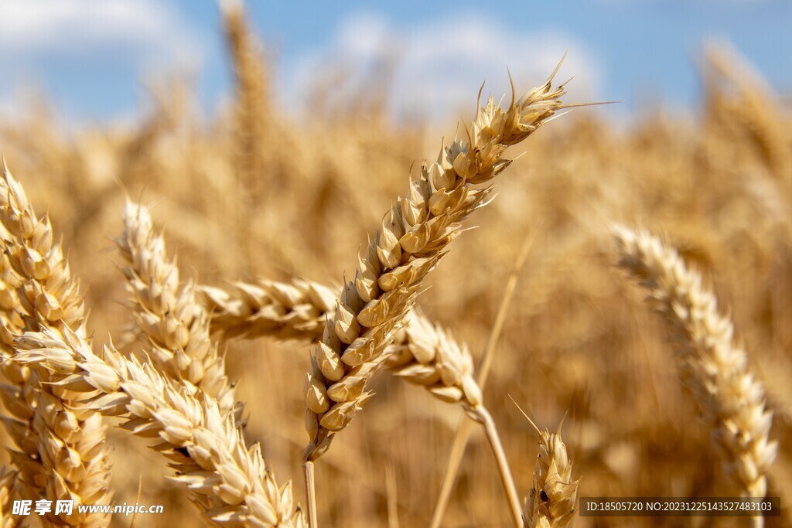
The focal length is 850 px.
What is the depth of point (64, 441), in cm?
18.8
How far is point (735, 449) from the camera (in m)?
0.24
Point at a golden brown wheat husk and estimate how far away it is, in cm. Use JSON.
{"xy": [407, 261], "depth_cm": 17.1}
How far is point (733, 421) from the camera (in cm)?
24.8
